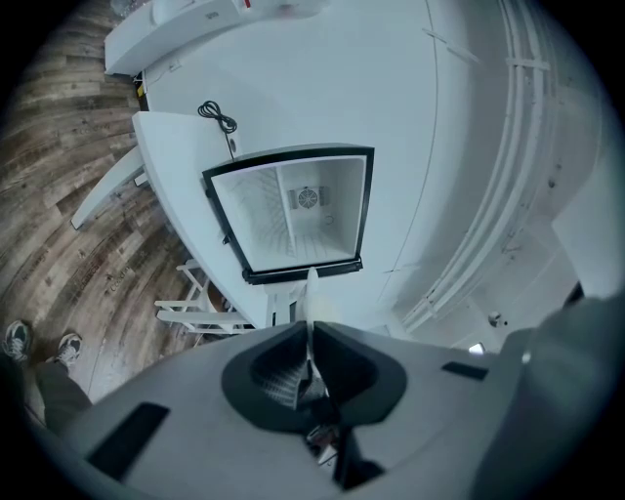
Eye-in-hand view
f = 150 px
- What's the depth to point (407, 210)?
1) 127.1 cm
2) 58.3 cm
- 1) 127.1 cm
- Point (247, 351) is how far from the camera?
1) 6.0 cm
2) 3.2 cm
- 1) 6.0 cm
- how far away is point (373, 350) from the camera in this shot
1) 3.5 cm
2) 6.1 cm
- 2) 6.1 cm
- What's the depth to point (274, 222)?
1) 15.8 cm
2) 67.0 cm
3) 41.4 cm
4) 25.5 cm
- 2) 67.0 cm
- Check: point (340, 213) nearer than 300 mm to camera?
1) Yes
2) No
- 2) No
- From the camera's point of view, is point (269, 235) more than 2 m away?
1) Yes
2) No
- 2) No
